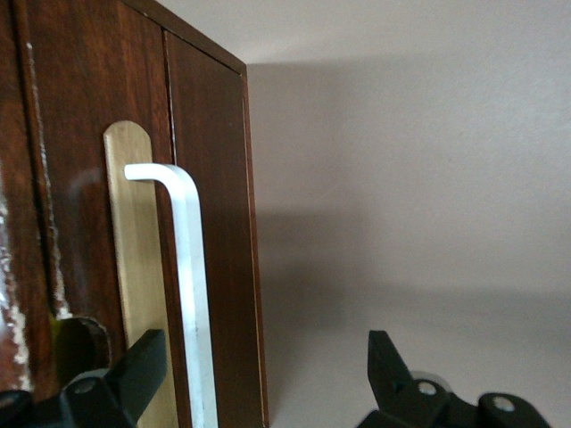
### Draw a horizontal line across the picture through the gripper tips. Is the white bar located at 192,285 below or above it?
above

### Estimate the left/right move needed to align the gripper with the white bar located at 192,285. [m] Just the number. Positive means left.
0.034

